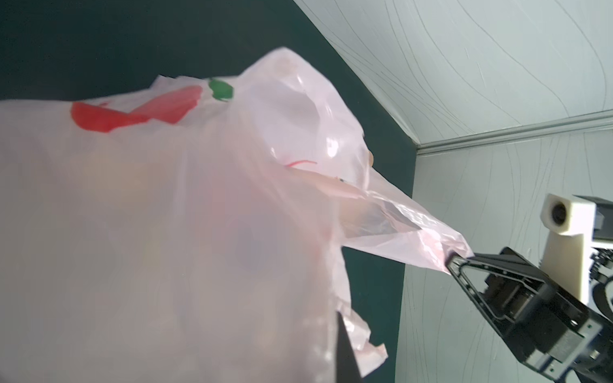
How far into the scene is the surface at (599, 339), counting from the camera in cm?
around 22.2 cm
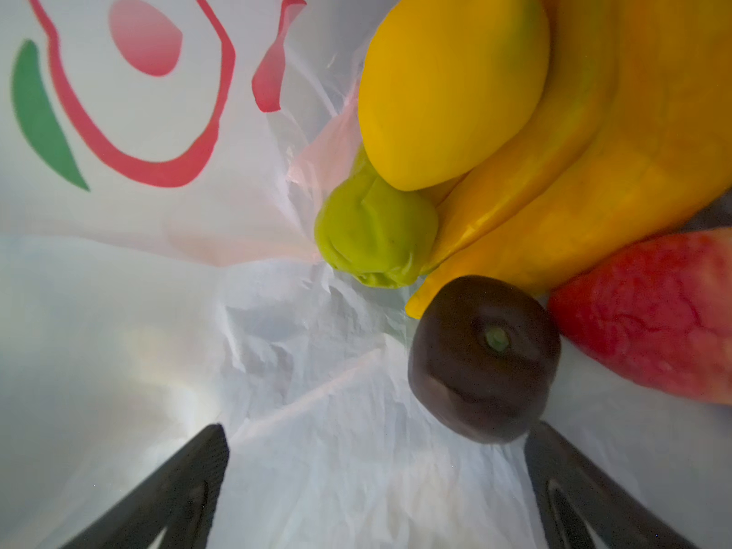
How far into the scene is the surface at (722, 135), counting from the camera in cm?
around 7.2 cm
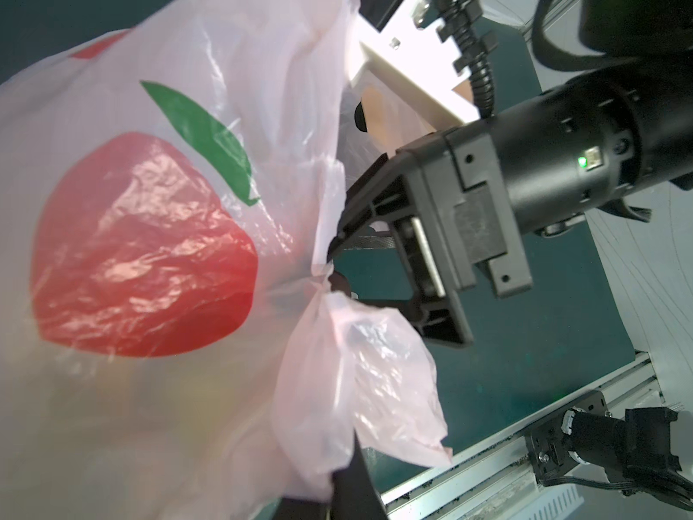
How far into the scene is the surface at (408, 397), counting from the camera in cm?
around 9.6 cm
